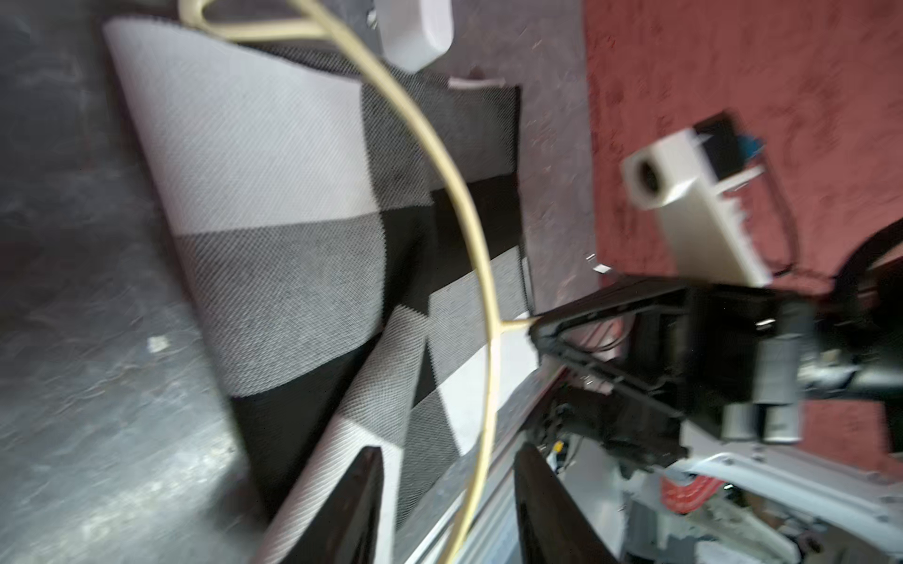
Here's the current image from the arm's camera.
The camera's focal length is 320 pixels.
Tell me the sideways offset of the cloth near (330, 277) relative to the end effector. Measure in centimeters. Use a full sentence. Compared with the fingertips, the cloth near (330, 277) sits off to the side by 6.8 centimeters left.
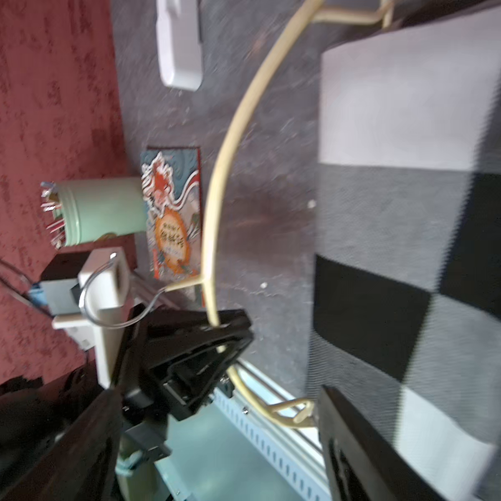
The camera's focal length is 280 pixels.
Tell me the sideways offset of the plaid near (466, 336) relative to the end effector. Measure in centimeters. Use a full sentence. Compared with the fingertips, the plaid near (466, 336) sits off to the side by 16.0 centimeters right.
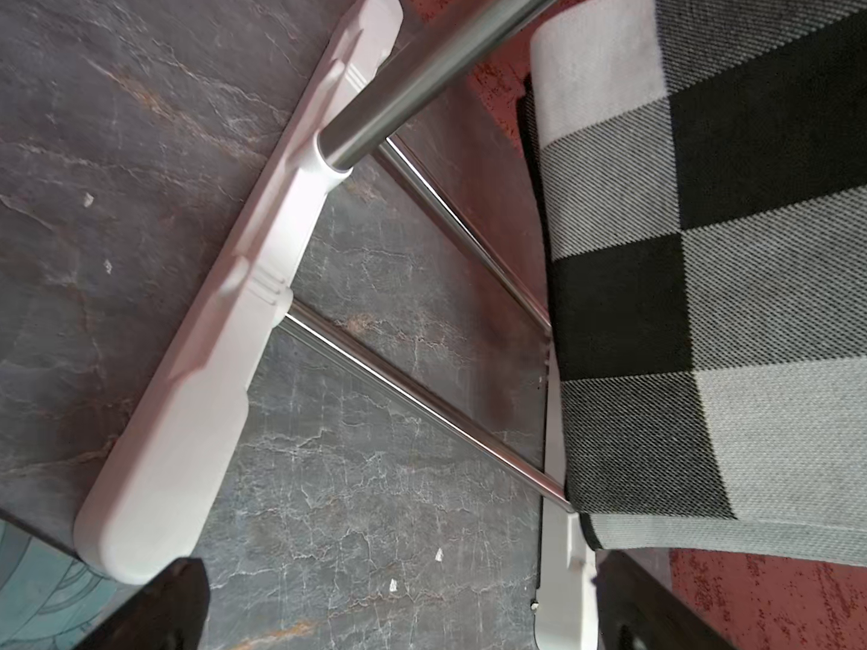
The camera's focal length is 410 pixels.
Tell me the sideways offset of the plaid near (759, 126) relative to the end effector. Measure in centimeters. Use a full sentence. Compared with the fingertips, the plaid near (759, 126) sits off to the side by 18.8 centimeters right.
